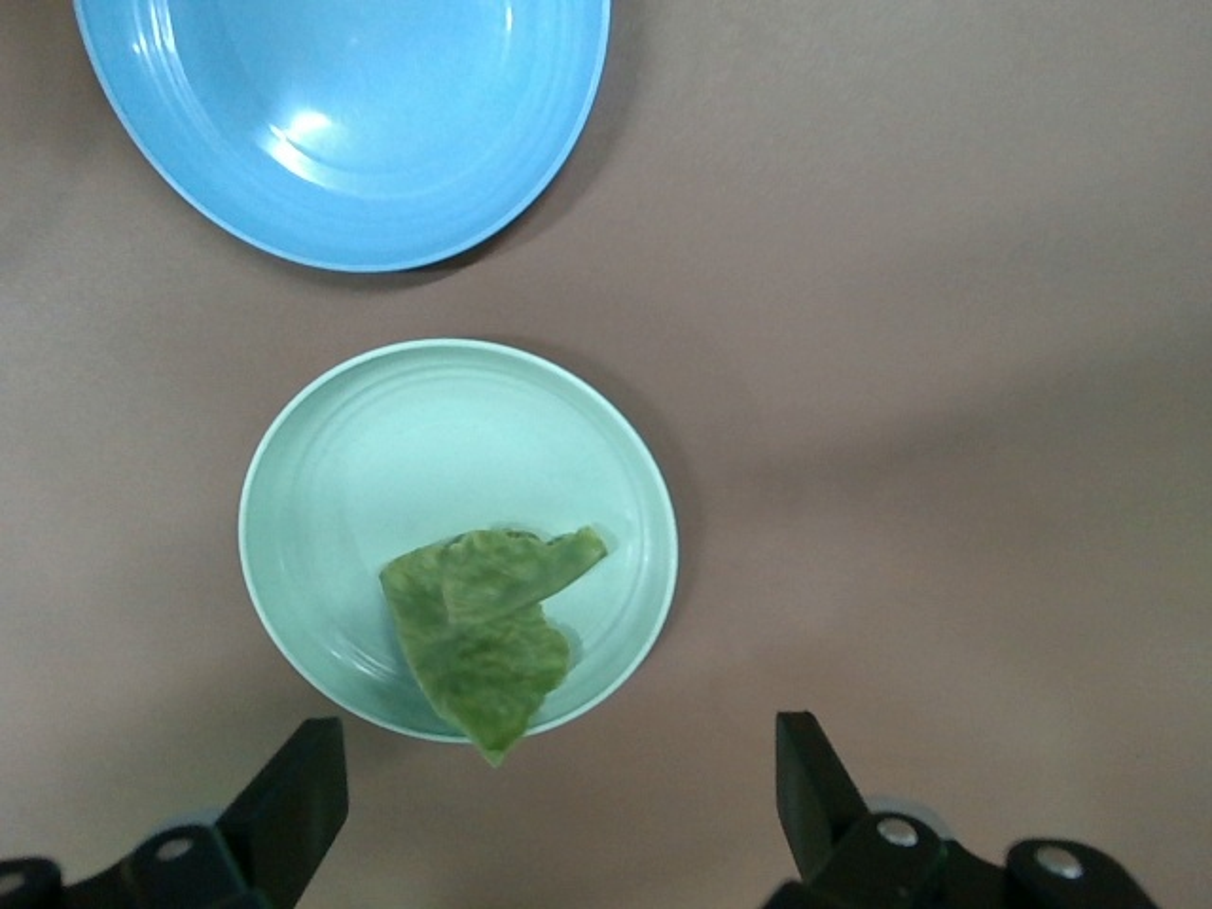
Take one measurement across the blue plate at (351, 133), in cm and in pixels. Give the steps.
Physical size ≈ 17.2 cm
Edge pixels: (131, 135), (578, 135)
Size in pixels = 578 - 131 = 447 px
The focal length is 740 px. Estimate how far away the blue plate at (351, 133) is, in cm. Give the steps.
Distance = focal length * physical size / size in pixels = 740 * 17.2 / 447 = 28.5 cm
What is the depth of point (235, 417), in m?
0.34
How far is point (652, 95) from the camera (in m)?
0.30
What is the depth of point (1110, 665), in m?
0.38
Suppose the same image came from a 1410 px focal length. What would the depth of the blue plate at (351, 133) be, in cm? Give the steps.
Distance = focal length * physical size / size in pixels = 1410 * 17.2 / 447 = 54.3 cm
